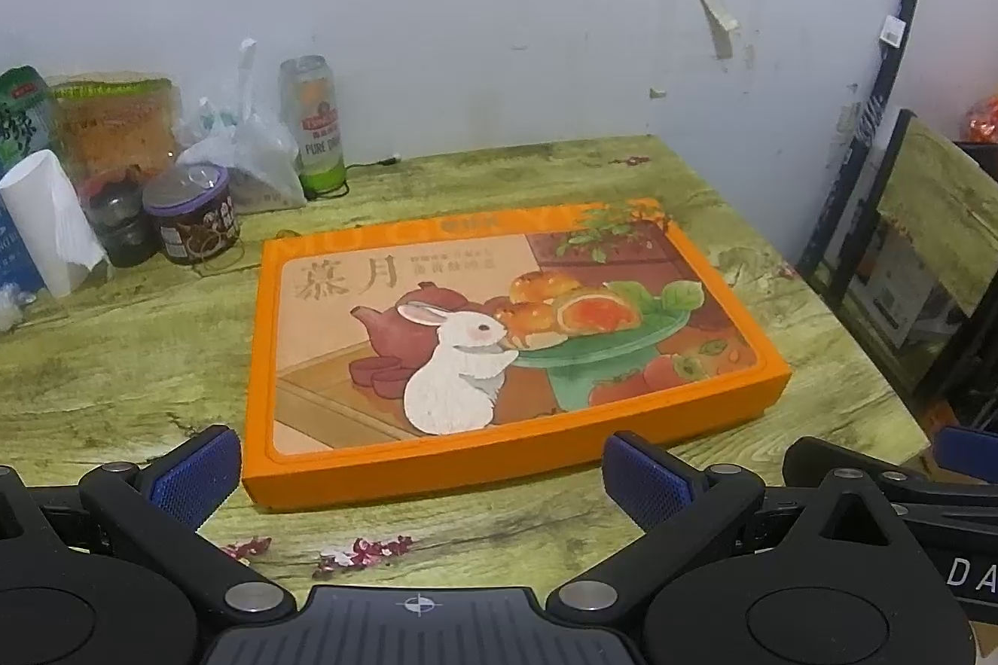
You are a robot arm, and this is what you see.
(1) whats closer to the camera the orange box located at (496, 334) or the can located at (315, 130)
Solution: orange box
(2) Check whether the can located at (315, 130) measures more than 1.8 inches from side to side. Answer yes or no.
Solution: Yes.
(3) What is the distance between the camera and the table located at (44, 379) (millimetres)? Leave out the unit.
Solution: 469
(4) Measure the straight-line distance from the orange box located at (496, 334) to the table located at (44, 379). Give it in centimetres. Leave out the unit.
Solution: 43.9
